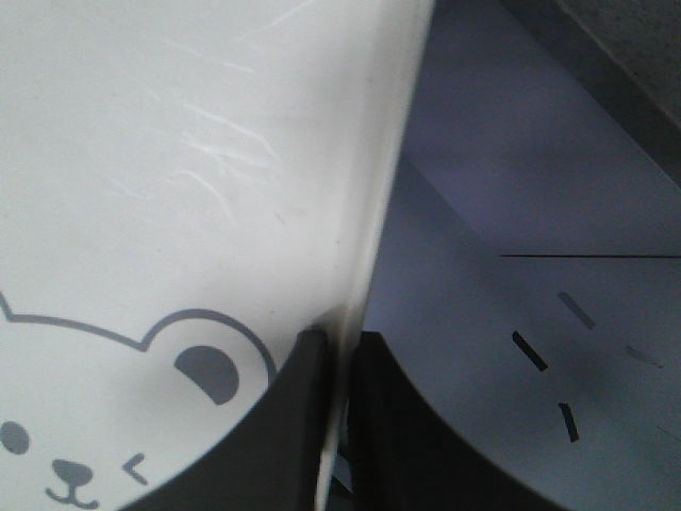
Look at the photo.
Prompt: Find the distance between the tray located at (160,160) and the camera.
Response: 0.118 m

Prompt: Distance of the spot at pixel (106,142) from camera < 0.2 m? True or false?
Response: True

